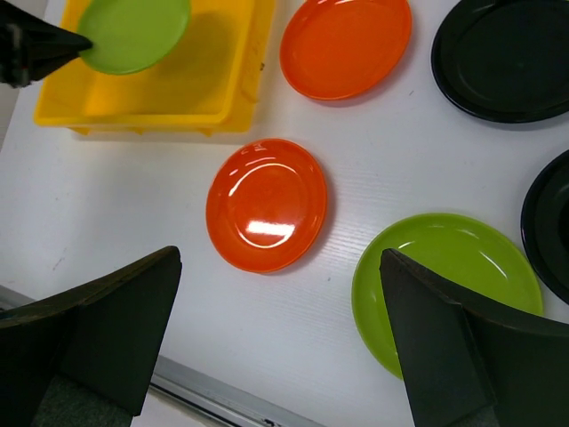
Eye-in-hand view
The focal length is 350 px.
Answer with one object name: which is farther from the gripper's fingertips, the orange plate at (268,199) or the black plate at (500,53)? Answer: The black plate.
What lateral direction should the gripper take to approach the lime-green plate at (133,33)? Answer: Left.
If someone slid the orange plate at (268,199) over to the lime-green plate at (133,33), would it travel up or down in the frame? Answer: Up.
